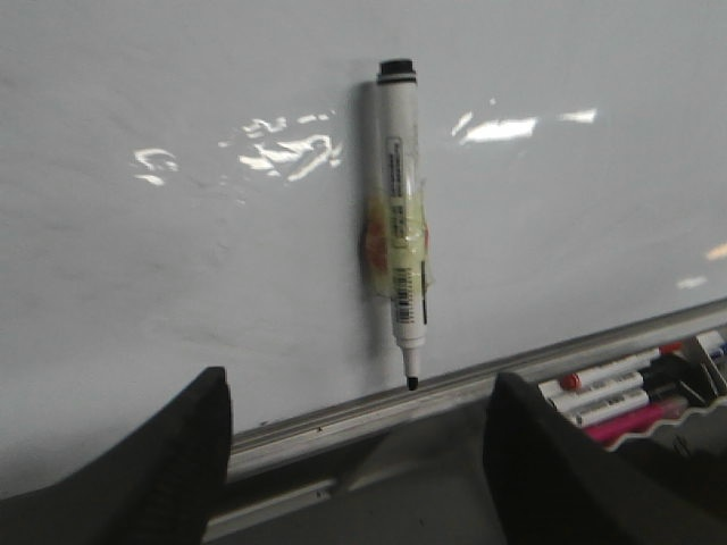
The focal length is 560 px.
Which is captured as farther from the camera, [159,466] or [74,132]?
[74,132]

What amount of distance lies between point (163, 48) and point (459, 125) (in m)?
0.13

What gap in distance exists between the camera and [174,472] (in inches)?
3.16

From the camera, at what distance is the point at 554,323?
312 mm

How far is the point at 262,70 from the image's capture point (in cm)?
22.3

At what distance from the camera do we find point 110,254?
0.21 meters

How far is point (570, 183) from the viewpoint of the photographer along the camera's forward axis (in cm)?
30.2

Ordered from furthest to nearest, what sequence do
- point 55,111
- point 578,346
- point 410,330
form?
point 578,346 > point 410,330 > point 55,111

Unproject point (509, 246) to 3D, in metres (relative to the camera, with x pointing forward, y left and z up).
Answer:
(0.293, -0.076, 0.002)

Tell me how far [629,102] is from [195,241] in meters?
0.24

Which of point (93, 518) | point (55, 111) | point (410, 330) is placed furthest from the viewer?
point (410, 330)

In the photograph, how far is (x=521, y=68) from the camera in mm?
274

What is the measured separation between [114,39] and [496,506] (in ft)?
0.63

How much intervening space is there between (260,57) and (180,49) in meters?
0.03

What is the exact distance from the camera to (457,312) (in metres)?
0.28

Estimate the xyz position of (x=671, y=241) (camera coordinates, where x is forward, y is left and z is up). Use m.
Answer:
(0.345, -0.188, 0.005)

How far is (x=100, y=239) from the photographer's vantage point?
8.27 inches

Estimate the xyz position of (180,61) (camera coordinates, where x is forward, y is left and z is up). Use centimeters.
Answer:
(21.0, 6.8, 7.0)

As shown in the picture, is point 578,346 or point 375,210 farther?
point 578,346

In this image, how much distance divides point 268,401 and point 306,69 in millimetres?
144

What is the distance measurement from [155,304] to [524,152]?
190 millimetres

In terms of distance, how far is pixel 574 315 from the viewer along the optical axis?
1.043ft

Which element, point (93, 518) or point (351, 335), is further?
point (351, 335)
